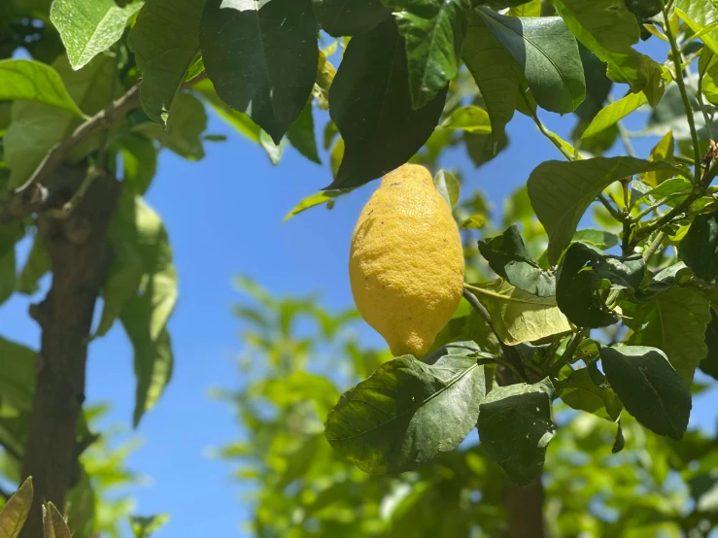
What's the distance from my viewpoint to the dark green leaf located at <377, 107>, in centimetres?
59.0 cm
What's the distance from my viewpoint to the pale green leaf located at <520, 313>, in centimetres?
64.8 cm
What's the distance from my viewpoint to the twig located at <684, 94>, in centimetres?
58.9 cm
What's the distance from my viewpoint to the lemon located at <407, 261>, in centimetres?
63.1 cm
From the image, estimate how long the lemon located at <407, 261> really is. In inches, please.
4.0 in
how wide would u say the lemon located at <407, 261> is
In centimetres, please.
6.1 cm
